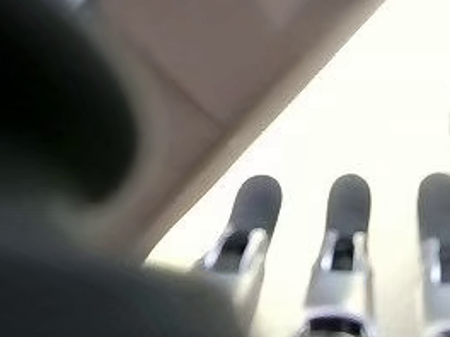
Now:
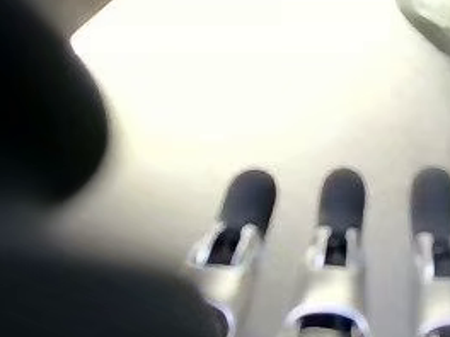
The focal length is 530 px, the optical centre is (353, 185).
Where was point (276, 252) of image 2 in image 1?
out of view
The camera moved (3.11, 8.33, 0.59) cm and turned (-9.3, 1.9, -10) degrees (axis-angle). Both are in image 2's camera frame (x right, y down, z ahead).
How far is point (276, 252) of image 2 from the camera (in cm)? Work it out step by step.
Same point in image 1: out of view, so can't triangulate
Depth by eye ~ 60.5 cm
